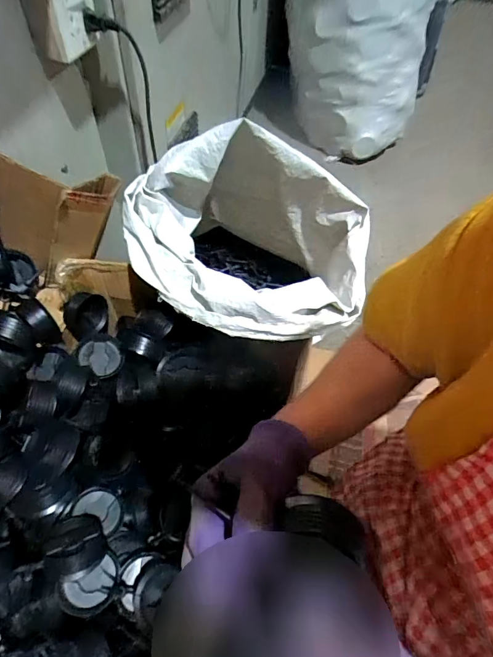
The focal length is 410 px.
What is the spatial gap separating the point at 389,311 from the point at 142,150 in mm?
605

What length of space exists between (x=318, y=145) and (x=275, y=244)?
26.02 inches

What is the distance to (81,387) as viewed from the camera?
1.966 feet

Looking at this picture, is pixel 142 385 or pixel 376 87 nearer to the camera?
pixel 142 385

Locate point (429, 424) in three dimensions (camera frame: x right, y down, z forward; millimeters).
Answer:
(122, 65, 274)

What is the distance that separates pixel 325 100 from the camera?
3.769ft

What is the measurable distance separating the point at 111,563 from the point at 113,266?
16.56 inches

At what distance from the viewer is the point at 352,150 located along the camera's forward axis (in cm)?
132.3

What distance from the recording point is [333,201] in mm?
583

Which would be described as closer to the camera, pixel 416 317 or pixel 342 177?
pixel 416 317

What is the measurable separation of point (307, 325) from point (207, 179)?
0.869 ft

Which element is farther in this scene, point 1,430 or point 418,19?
point 418,19

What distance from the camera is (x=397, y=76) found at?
1.15m

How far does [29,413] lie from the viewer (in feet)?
1.83

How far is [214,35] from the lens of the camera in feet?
2.89

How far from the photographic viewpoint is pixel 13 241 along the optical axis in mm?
625

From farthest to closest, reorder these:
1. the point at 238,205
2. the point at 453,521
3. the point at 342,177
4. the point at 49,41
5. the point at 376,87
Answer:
the point at 342,177 > the point at 376,87 > the point at 238,205 > the point at 49,41 > the point at 453,521

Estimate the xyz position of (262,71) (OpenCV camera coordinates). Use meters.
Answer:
(0.059, -0.958, 1.527)

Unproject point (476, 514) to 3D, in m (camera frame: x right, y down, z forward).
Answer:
(0.147, 0.119, 0.262)

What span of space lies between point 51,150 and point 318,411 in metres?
0.57

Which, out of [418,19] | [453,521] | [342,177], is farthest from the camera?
[342,177]

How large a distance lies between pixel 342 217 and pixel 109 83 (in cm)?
41.2

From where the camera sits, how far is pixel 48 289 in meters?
0.67
